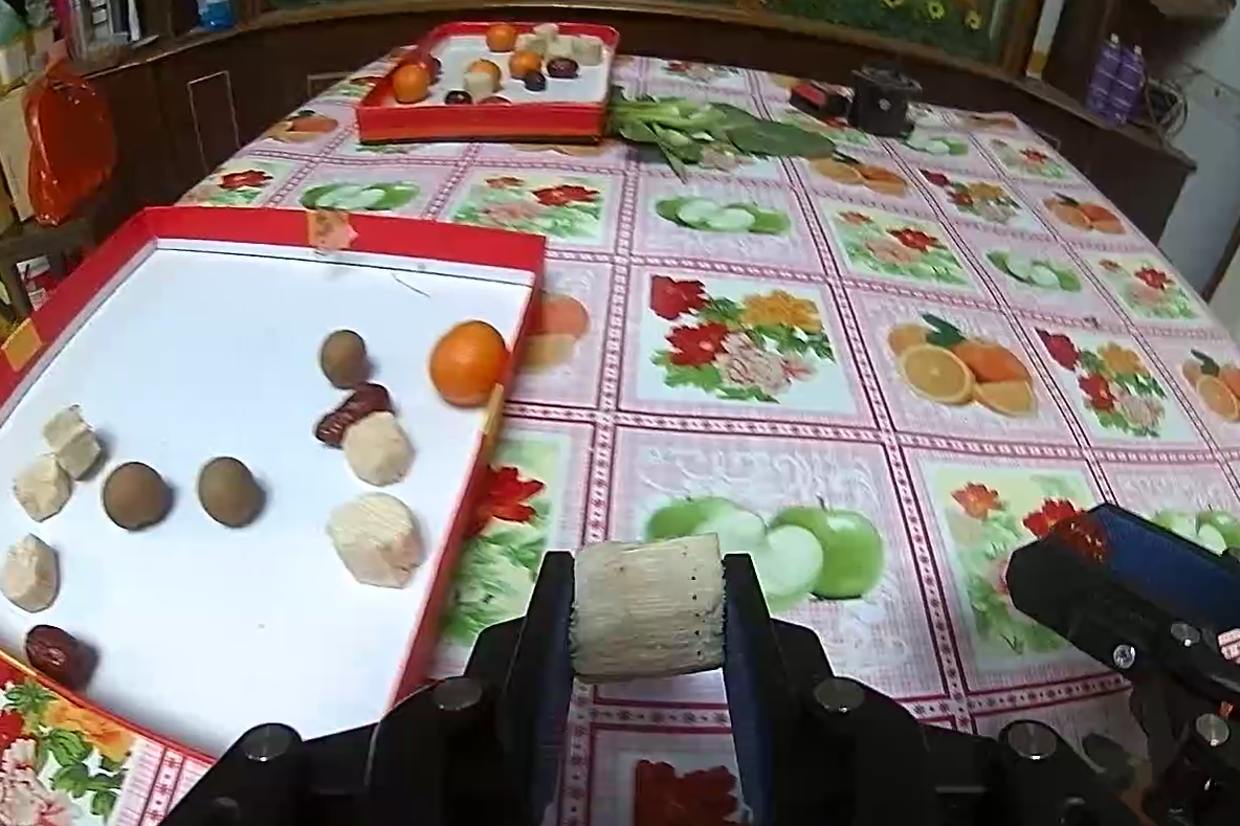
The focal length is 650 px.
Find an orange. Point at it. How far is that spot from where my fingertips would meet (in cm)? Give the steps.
Where the fingertips would meet: pixel (646, 573), depth: about 13.1 cm
Orange: pixel (465, 364), depth: about 23.5 cm
Ahead = object depth - fingertip depth = 23.5 - 13.1 = 10.4 cm
Right of the fingertips: about -6.8 cm
Down from the fingertips: about -5.0 cm
Distance = sqrt(ahead^2 + right^2 + down^2) = sqrt(10.4^2 + (-6.8)^2 + (-5.0)^2) = 13.4 cm
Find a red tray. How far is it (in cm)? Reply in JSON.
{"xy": [570, 109], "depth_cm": 44.4}
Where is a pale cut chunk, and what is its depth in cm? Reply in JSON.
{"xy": [645, 601], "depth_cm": 10.4}
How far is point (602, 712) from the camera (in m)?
0.172
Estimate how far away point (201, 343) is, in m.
0.256
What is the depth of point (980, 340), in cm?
33.5
